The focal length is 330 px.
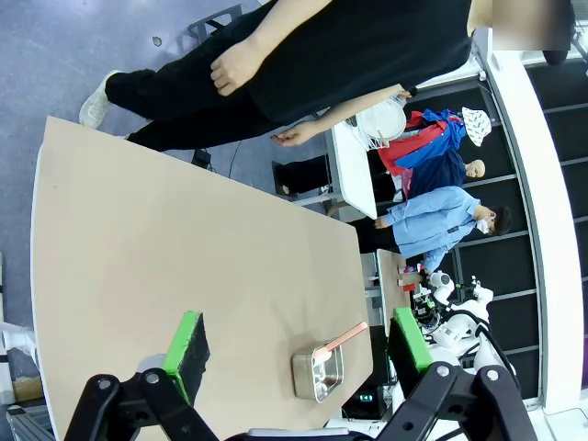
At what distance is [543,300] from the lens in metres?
3.64

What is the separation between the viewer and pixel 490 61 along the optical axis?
13.310ft

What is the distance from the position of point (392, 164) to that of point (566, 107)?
410.1 centimetres

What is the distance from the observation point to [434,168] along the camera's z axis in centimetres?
258.0

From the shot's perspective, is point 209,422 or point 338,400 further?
point 338,400

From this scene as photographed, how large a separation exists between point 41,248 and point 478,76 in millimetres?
5718

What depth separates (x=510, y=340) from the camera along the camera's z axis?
13.131 feet

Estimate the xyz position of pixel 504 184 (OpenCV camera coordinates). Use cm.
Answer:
(312.9, -61.6, 423.0)

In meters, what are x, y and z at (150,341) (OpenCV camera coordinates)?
(-0.183, 0.148, 0.383)

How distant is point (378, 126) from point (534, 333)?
429.4 cm

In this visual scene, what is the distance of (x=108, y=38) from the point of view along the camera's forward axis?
4.220 ft

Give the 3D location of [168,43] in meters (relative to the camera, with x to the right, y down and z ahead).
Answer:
(-0.740, -1.082, 1.685)

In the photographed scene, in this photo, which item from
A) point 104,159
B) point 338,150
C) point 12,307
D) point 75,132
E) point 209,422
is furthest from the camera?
point 338,150

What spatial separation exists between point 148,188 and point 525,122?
5.12 m

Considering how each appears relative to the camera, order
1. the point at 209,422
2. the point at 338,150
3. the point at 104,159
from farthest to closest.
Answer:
the point at 338,150 → the point at 209,422 → the point at 104,159

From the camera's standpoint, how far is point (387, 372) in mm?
2095

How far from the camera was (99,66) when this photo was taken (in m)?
1.24

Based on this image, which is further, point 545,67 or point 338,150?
point 545,67

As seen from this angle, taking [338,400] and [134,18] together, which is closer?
[338,400]

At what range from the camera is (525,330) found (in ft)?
12.82

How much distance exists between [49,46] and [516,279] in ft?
18.00

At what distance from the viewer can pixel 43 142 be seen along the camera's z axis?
28.9 cm
